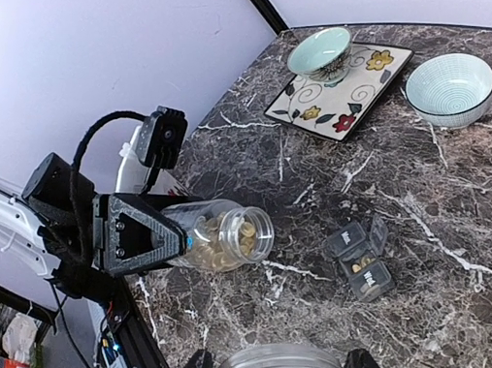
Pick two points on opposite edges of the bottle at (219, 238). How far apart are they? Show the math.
Real size ≈ 5.0 cm
Endpoints: (215, 199), (223, 271)
Size in the image = √((223 − 215)² + (271 − 199)²) = 72 px
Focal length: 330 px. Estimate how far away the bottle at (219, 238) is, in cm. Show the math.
Distance from the camera = focal length × real size ÷ size in the image = 330 × 5.0 ÷ 72 = 22.9 cm
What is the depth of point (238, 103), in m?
0.714
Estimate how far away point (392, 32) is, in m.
0.545
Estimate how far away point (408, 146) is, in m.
0.398
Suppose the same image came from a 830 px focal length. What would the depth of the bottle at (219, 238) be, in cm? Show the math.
Distance from the camera = focal length × real size ÷ size in the image = 830 × 5.0 ÷ 72 = 57.6 cm
